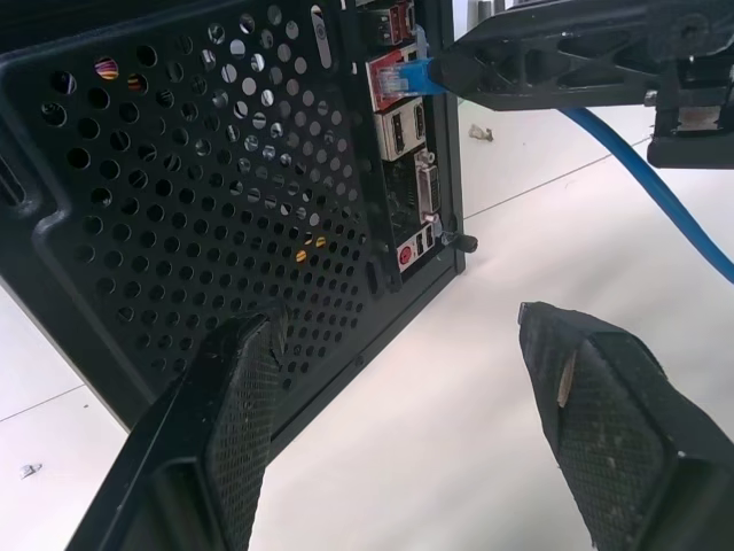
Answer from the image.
Input: What's the depth of the point at <583, 421> in this frame? Answer in a sentence.
Output: That's 75 millimetres.
Input: Distance from the point at <479, 140> to the point at <428, 226>? Tell me briefly.
Output: Close to 196 millimetres.
Input: How far into the scene is the point at <79, 83>, counting from the camera? Answer in a sentence.
Output: It's roughly 103 millimetres from the lens.
Input: is the point at <30, 206> behind the point at <479, 140> depth-wise
Output: No.
Input: From this vantage point, how far off is the point at <338, 323>? Answer in a sentence.
Output: It's 201 millimetres away.
Input: Less than 200 millimetres between the lens and the point at <86, 186>?
Output: Yes.
Input: How far is the point at <428, 226> from me, looking through this camera? Answer in a sentence.
Output: It's 237 millimetres away.
Input: how far away is the point at <338, 323> from the point at <79, 83>
Tell me briefly.
Output: Approximately 130 millimetres.
